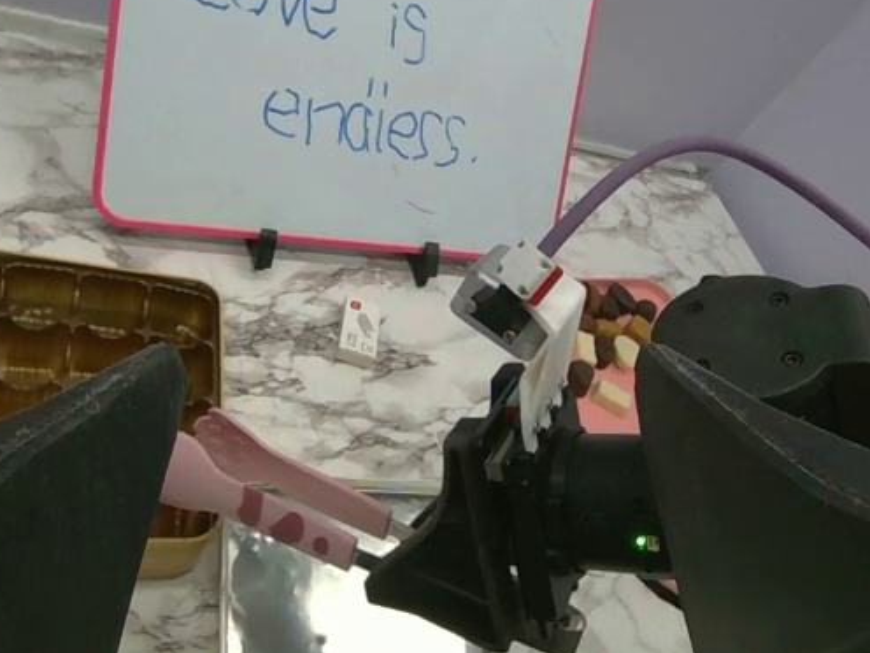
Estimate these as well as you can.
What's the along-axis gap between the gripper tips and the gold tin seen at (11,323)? Still 181 mm.
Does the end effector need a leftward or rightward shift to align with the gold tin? From what I can see, left.
